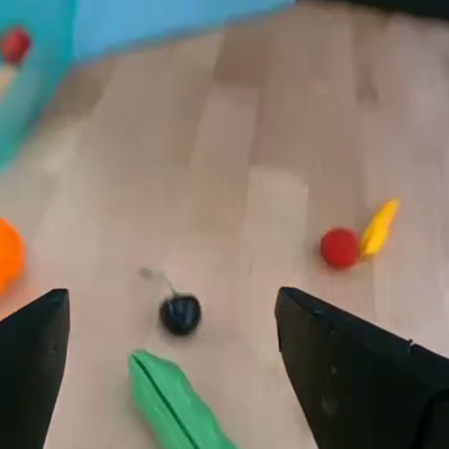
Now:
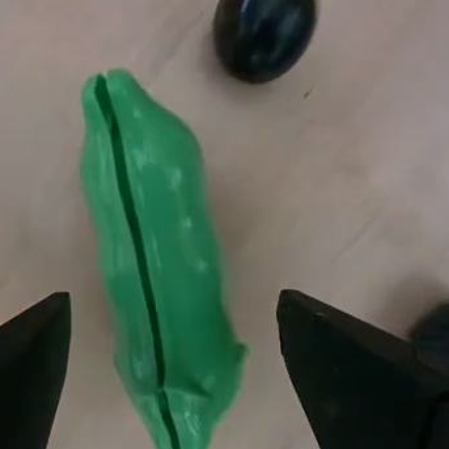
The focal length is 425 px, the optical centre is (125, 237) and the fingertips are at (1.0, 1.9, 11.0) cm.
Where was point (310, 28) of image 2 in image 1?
[199, 310]
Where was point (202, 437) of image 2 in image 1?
out of view
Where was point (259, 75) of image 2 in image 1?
[187, 332]
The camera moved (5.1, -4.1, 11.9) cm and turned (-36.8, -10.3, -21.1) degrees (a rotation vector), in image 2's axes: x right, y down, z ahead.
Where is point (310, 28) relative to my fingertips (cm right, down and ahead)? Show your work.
In image 1: (199, 310)
Lens distortion: small, but the point shifts too little to triangulate reliably
Depth ≈ 9.8 cm
Right of the camera = (x - centre x) * depth / focal length = (310 - 125) * 9.8 / 425 = 4.3 cm
Down from the camera = (y - centre y) * depth / focal length = (28 - 237) * 9.8 / 425 = -4.8 cm
Offset = (right, down, depth) - fingertips = (4.3, -4.8, 9.8) - (1.0, 1.9, 11.0) = (3.3, -6.7, -1.2) cm
Is that point where the fingertips would close? no
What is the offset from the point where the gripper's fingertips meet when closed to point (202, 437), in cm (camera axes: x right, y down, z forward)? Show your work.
In image 1: out of view, so can't triangulate
Depth ≈ 10.0 cm
Right of the camera = (x - centre x) * depth / focal length = (202 - 125) * 10.0 / 425 = 1.8 cm
Down from the camera = (y - centre y) * depth / focal length = (437 - 237) * 10.0 / 425 = 4.7 cm
Offset = (right, down, depth) - fingertips = (1.8, 4.7, 10.0) - (1.0, 1.9, 11.0) = (0.8, 2.8, -1.0) cm
Is that point where the fingertips would close? no
